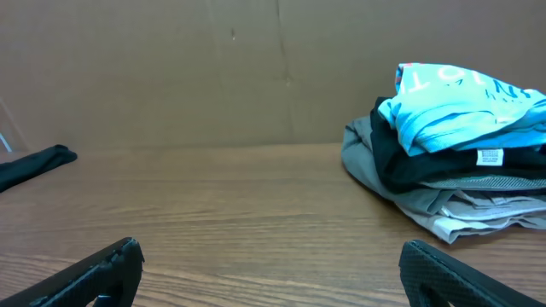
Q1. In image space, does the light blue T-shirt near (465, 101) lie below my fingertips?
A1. no

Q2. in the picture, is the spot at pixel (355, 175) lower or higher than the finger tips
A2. higher

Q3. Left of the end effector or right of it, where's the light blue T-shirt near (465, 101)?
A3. right

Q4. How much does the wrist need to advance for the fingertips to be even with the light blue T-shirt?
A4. approx. 10.2 in

